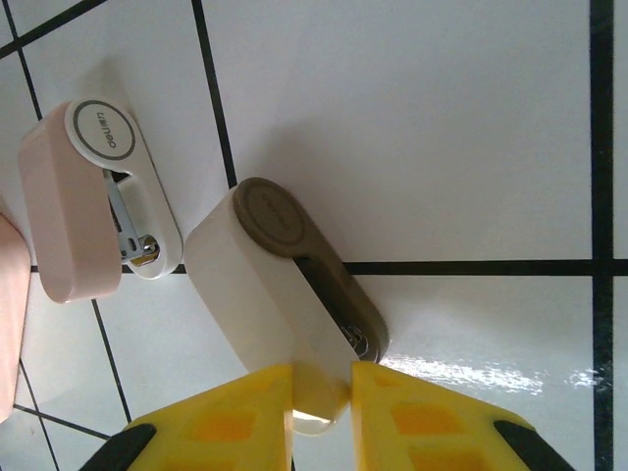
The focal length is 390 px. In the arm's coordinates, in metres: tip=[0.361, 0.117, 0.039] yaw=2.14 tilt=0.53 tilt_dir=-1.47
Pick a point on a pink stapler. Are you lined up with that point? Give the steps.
Pink stapler: pixel (64, 206)
Going straight down, the gripper lands at: (322, 382)
Error right in the image ≈ -0.083 m
Error up in the image ≈ 0.040 m
Image right, in the arm's axes = (cos(yaw), sin(yaw)) = (cos(2.14), sin(2.14)) = (-0.539, 0.842)
Image up, in the arm's axes = (-sin(yaw), cos(yaw)) = (-0.842, -0.539)
Move = error right × image right + error up × image up = -0.083 × (-0.539, 0.842) + 0.040 × (-0.842, -0.539) = (0.011, -0.091) m
Target = tip + move = (0.361, 0.117) + (0.011, -0.091) = (0.372, 0.026) m
Length of the move = √(0.011² + (-0.091)²) = 0.092 m
Lined up (within 0.02 m)? 0.092 ≥ 0.02, so no
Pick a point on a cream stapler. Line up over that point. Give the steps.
Cream stapler: pixel (260, 295)
Going straight down, the gripper lands at: (322, 382)
Error right in the image ≈ -0.014 m
Error up in the image ≈ 0.021 m
Image right, in the arm's axes = (cos(yaw), sin(yaw)) = (cos(2.14), sin(2.14)) = (-0.539, 0.842)
Image up, in the arm's axes = (-sin(yaw), cos(yaw)) = (-0.842, -0.539)
Move = error right × image right + error up × image up = -0.014 × (-0.539, 0.842) + 0.021 × (-0.842, -0.539) = (-0.010, -0.023) m
Target = tip + move = (0.361, 0.117) + (-0.010, -0.023) = (0.351, 0.094) m
Length of the move = √((-0.010)² + (-0.023)²) = 0.025 m
Lined up to begin with (within 0.02 m)? 0.025 ≥ 0.02, so no
